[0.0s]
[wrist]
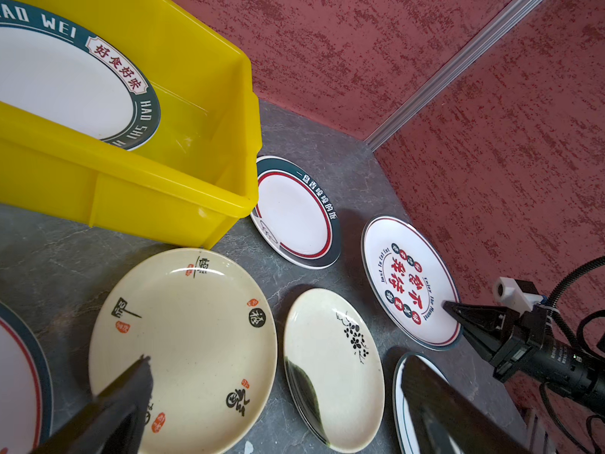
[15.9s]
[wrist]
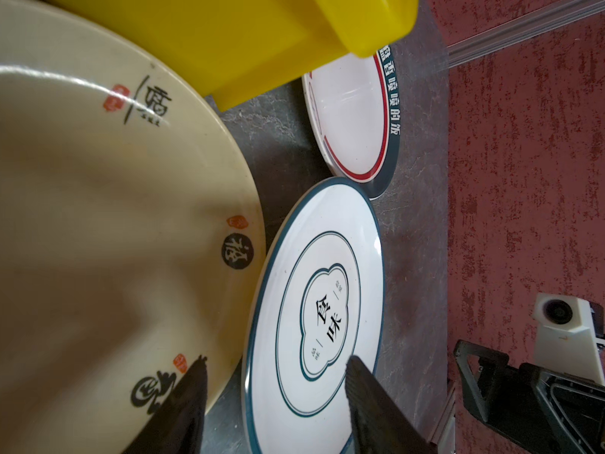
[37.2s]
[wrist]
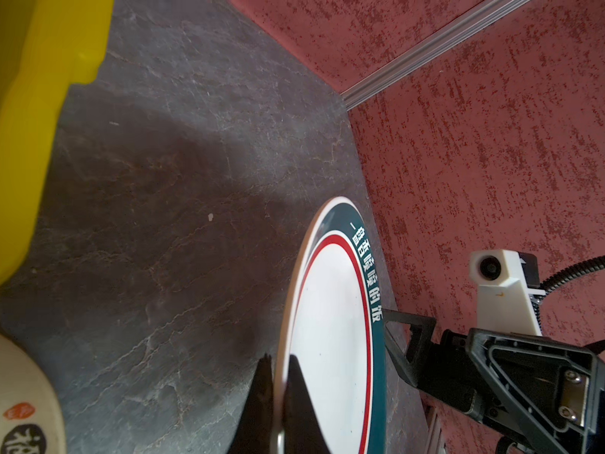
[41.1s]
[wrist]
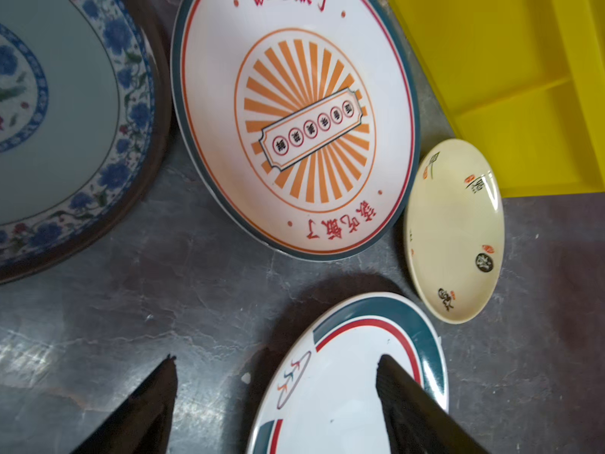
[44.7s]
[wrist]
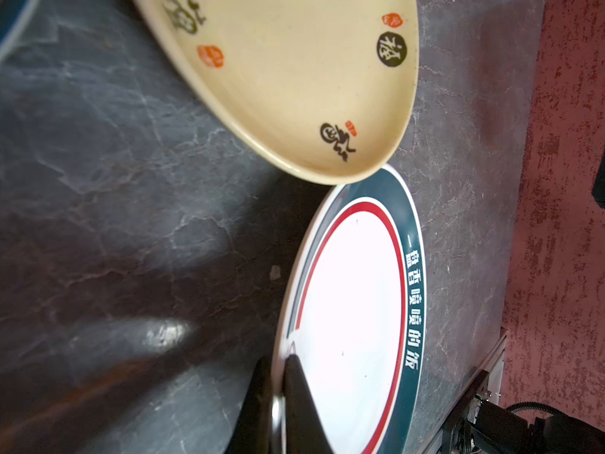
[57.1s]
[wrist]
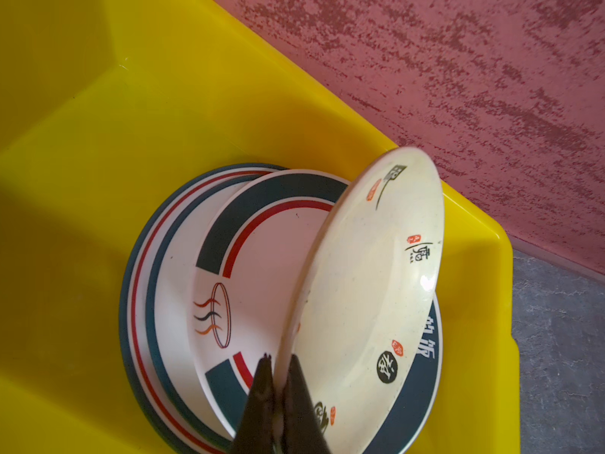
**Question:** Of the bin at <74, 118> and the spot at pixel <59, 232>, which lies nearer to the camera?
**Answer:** The spot at pixel <59, 232>.

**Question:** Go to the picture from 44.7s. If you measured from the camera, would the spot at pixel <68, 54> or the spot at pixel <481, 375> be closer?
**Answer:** The spot at pixel <68, 54>.

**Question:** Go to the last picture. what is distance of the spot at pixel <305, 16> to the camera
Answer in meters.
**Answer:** Approx. 0.189 metres.

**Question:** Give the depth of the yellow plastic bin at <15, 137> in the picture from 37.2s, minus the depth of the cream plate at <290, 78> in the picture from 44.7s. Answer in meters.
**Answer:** -0.044 metres.

